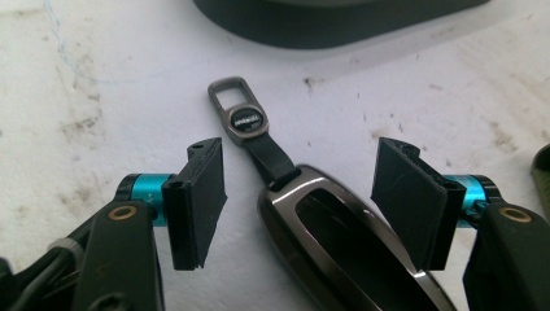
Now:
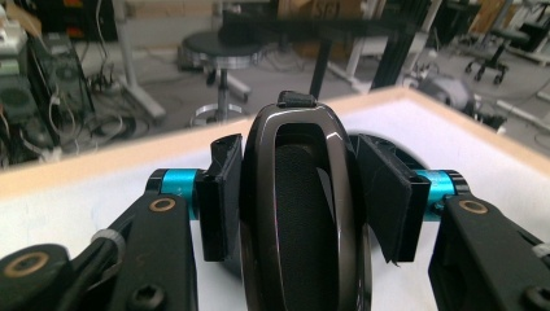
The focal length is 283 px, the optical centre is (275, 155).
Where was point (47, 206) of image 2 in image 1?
out of view
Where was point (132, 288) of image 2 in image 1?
on the gripper
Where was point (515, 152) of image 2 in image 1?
out of view
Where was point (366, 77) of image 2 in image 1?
out of view
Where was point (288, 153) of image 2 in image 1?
moved
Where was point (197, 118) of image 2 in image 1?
out of view
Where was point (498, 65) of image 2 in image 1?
out of view
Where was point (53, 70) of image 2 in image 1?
out of view
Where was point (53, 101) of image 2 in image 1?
out of view
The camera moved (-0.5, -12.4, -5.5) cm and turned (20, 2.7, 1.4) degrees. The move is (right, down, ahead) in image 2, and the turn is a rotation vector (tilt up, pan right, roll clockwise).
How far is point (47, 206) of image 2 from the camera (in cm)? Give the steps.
Same point in image 1: out of view, so can't triangulate
Depth by eye ≈ 28.5 cm
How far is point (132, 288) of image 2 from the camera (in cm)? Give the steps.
Same point in image 1: it moves with the camera, so can't triangulate
Depth by eye ≈ 4.7 cm
